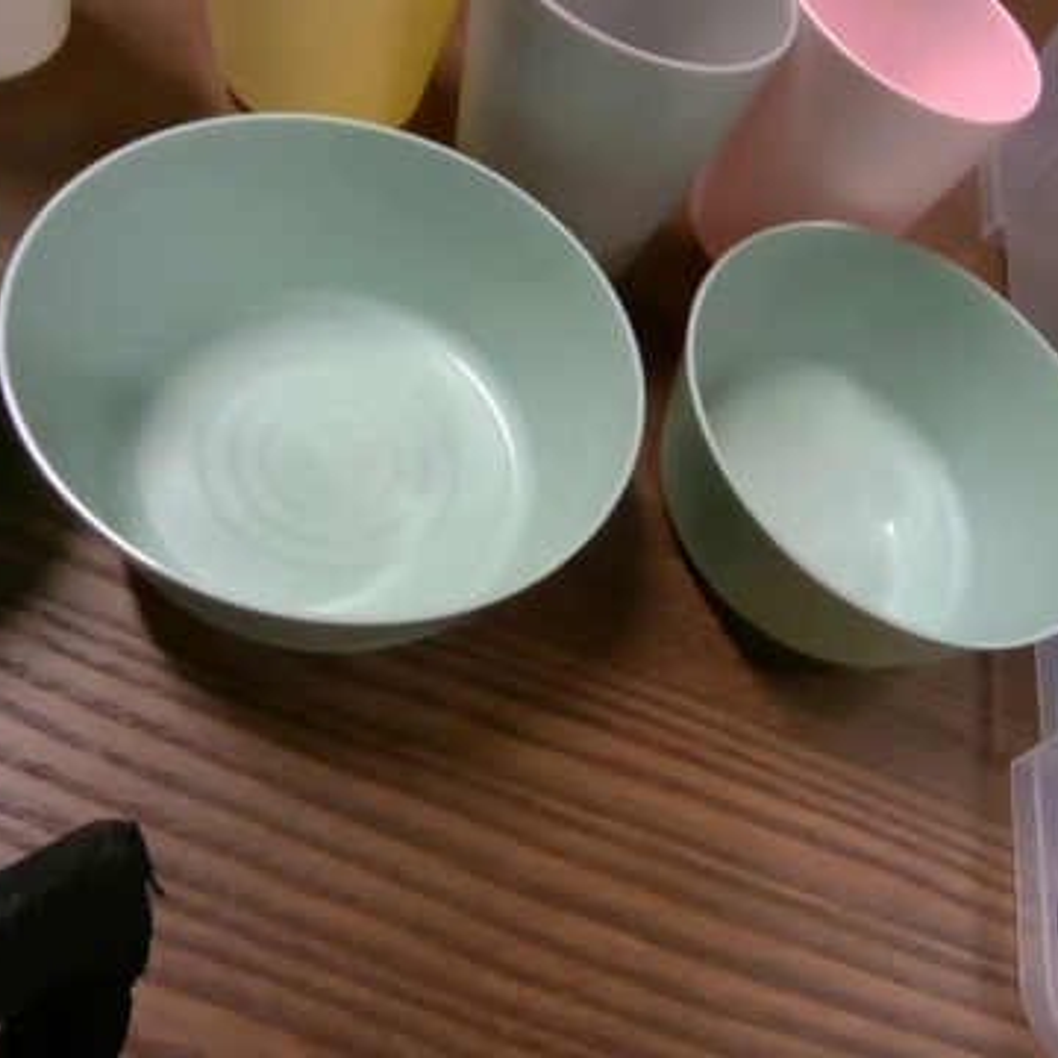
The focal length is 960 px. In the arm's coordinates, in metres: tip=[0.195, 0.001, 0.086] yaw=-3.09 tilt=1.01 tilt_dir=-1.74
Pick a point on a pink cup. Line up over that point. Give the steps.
Pink cup: at (883, 119)
Spot straight below the gripper: (431, 960)
Offset right in the picture: about 0.081 m
Offset up in the picture: about 0.187 m
Picture right, in the arm's axes = (cos(yaw), sin(yaw)) = (cos(-3.09), sin(-3.09)) = (-0.999, -0.052)
Picture up, in the arm's axes = (-sin(yaw), cos(yaw)) = (0.052, -0.999)
Move = offset right * picture right + offset up * picture up = 0.081 * (-0.999, -0.052) + 0.187 * (0.052, -0.999) = (-0.071, -0.191) m
Target = tip + move = (0.195, 0.001) + (-0.071, -0.191) = (0.124, -0.190) m
Length of the move = sqrt((-0.071)^2 + (-0.191)^2) = 0.204 m
Lined up already (within 0.02 m)? 0.204 >= 0.02, so no
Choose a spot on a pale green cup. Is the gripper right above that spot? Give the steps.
Pale green cup: at (894, 498)
Spot straight below the gripper: (431, 960)
Offset right in the picture: about 0.119 m
Offset up in the picture: about 0.125 m
Picture right, in the arm's axes = (cos(yaw), sin(yaw)) = (cos(-3.09), sin(-3.09)) = (-0.999, -0.052)
Picture up, in the arm's axes = (-sin(yaw), cos(yaw)) = (0.052, -0.999)
Move = offset right * picture right + offset up * picture up = 0.119 * (-0.999, -0.052) + 0.125 * (0.052, -0.999) = (-0.112, -0.131) m
Target = tip + move = (0.195, 0.001) + (-0.112, -0.131) = (0.083, -0.130) m
Length of the move = sqrt((-0.112)^2 + (-0.131)^2) = 0.172 m
Lined up (within 0.02 m)? 0.172 >= 0.02, so no
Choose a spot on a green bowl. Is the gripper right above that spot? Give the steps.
Green bowl: at (321, 371)
Spot straight below the gripper: (431, 960)
Offset right in the picture: about -0.039 m
Offset up in the picture: about 0.127 m
Picture right, in the arm's axes = (cos(yaw), sin(yaw)) = (cos(-3.09), sin(-3.09)) = (-0.999, -0.052)
Picture up, in the arm's axes = (-sin(yaw), cos(yaw)) = (0.052, -0.999)
Move = offset right * picture right + offset up * picture up = -0.039 * (-0.999, -0.052) + 0.127 * (0.052, -0.999) = (0.046, -0.125) m
Target = tip + move = (0.195, 0.001) + (0.046, -0.125) = (0.241, -0.124) m
Length of the move = sqrt(0.046^2 + (-0.125)^2) = 0.133 m
Lined up (within 0.02 m)? 0.133 >= 0.02, so no
